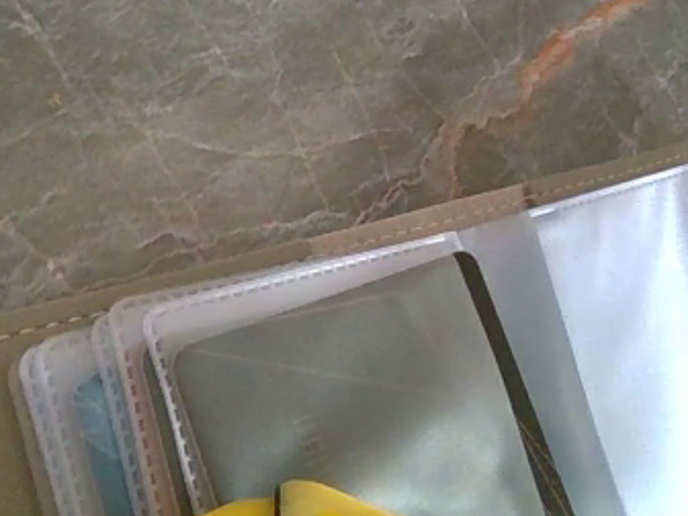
**Check which of the grey card near (334, 396) and the surface at (607, 152) is farther from the camera.**
The surface at (607, 152)

**Which is nearer to the camera, would you say: the surface at (232, 304) or the surface at (504, 228)?**
The surface at (232, 304)

**How far is the surface at (19, 7) from where the picture was taken?**
10.6 cm

**What's the range from the camera to the surface at (166, 37)?**
11.7 cm

**What's the distance from my viewpoint to the surface at (363, 9)?**
13.8 cm

**At what distance from the camera does the surface at (508, 408) appear?**
12.1 cm

**how far between the surface at (232, 304) and the surface at (508, 408)**
4.5 cm

**need distance the surface at (504, 228) to the grey card near (334, 396)**
4.2 cm

